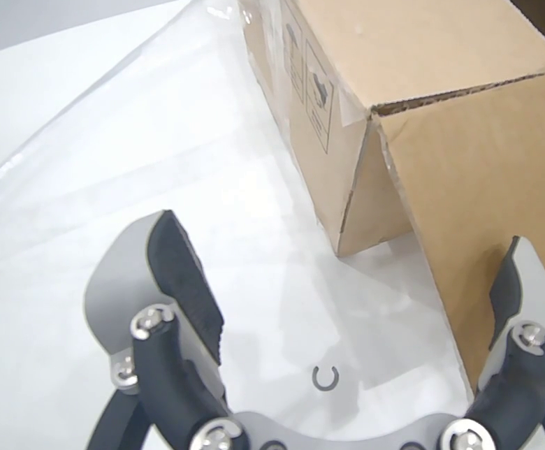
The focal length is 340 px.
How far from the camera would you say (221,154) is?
0.317 m

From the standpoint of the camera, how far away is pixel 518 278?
88mm

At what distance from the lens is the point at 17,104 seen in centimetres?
36.0

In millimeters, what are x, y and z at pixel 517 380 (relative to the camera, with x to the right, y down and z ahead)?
(53, 35, 63)

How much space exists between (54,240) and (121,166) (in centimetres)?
7.9

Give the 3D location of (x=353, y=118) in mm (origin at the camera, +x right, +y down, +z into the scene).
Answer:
(32, -43, 132)

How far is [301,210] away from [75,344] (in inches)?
7.54

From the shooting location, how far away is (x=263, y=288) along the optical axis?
263 millimetres

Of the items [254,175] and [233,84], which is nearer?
[254,175]

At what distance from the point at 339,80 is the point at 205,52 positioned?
0.286 metres

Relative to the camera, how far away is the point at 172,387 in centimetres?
7.4

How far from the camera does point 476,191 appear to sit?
11.5cm

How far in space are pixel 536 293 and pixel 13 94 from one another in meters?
0.458

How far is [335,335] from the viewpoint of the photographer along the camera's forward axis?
0.241 meters

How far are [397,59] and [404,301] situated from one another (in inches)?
7.02

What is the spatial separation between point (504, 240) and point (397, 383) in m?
0.152

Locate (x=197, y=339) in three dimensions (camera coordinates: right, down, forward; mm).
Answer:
(-19, 30, 91)

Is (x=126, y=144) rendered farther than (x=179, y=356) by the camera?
Yes

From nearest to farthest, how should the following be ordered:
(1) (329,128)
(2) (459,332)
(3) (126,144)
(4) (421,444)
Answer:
(4) (421,444) < (2) (459,332) < (1) (329,128) < (3) (126,144)

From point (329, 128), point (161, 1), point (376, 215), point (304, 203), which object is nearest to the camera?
point (329, 128)

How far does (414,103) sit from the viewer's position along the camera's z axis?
0.384 ft

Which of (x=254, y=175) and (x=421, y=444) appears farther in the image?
(x=254, y=175)

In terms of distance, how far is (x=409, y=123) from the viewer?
116mm
